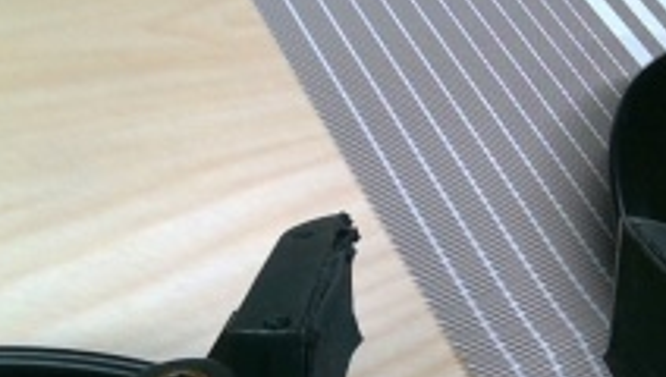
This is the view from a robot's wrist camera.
Operator: Farther one, the spot at pixel (237, 180) or the spot at pixel (136, 366)?
Robot: the spot at pixel (237, 180)
Operator: Need depth of the spot at pixel (526, 325) from the camera. (in millimetres)
Robot: 196 millimeters
Operator: What is the true 3D distance from the spot at pixel (422, 117) to the spot at pixel (237, 180), in millimetres?
Robot: 70 millimeters
Operator: Depth reading at the spot at pixel (582, 315), in millimetres?
Robot: 202 millimeters
Operator: From this vantage point, how far off is the spot at pixel (642, 164), in millimetres?
Robot: 231 millimeters
